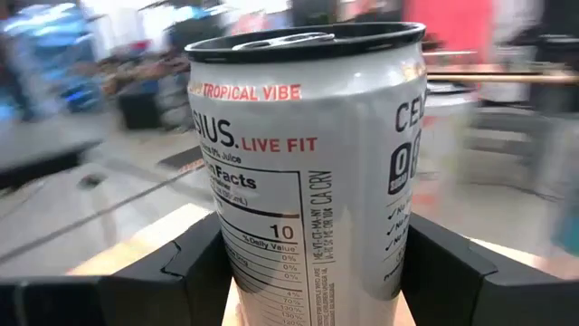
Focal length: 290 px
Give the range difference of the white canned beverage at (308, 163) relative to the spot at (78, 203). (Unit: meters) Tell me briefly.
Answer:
Just about -2.46 metres.
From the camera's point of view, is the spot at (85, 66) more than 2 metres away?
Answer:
yes
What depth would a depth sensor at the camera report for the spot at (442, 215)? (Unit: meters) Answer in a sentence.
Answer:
It's roughly 0.21 metres from the lens.
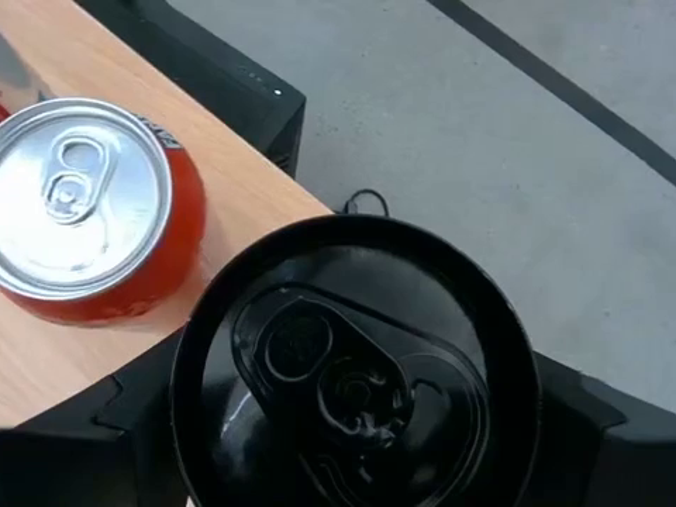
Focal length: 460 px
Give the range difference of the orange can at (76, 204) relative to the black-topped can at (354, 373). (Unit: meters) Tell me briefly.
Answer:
Just about 0.04 metres.
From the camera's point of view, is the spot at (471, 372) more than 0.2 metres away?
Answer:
no
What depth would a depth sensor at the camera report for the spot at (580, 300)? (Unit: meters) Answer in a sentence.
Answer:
It's roughly 1.37 metres from the lens.
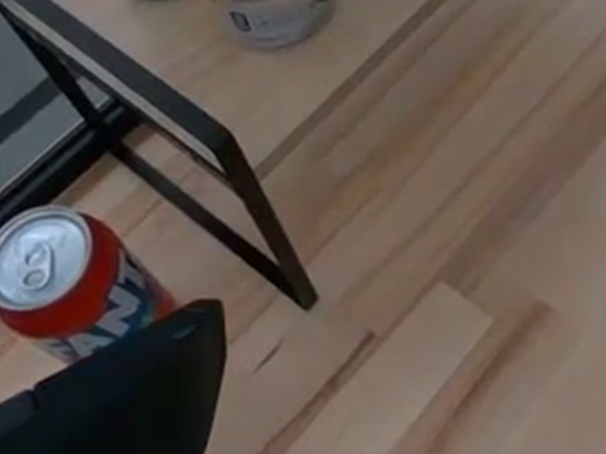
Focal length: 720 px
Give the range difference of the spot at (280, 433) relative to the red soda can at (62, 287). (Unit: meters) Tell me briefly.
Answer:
Just about 0.07 metres.
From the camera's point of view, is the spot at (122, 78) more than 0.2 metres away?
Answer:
yes
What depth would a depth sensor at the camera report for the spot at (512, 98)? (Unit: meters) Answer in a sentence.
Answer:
It's roughly 0.48 metres from the lens.
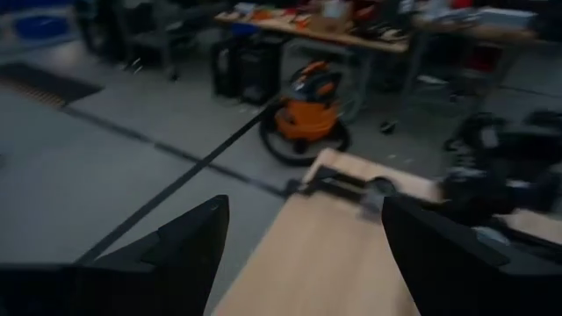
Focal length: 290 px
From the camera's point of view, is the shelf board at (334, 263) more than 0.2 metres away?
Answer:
yes
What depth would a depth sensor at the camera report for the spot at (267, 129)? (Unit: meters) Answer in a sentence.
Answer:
It's roughly 2.52 metres from the lens.
